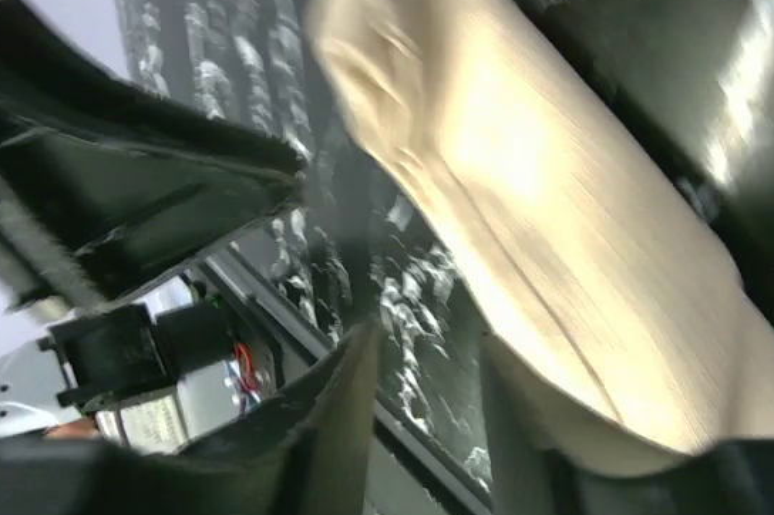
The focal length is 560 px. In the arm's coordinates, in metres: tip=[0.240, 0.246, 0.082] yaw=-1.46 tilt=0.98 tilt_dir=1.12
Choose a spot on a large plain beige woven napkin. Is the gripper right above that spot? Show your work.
Large plain beige woven napkin: pixel (591, 269)
Where the gripper would land: (543, 290)
Offset right in the image ≈ 0.012 m
Offset up in the image ≈ 0.010 m
Image right, in the arm's axes = (cos(yaw), sin(yaw)) = (cos(-1.46), sin(-1.46)) = (0.111, -0.994)
Image up, in the arm's axes = (-sin(yaw), cos(yaw)) = (0.994, 0.111)
Move = offset right * image right + offset up * image up = 0.012 * (0.111, -0.994) + 0.010 * (0.994, 0.111) = (0.011, -0.011) m
Goal = tip + move = (0.240, 0.246) + (0.011, -0.011) = (0.251, 0.235) m
Distance to move = sqrt(0.011^2 + (-0.011)^2) = 0.016 m
Lined up (within 0.02 m)? 0.016 < 0.02, so yes
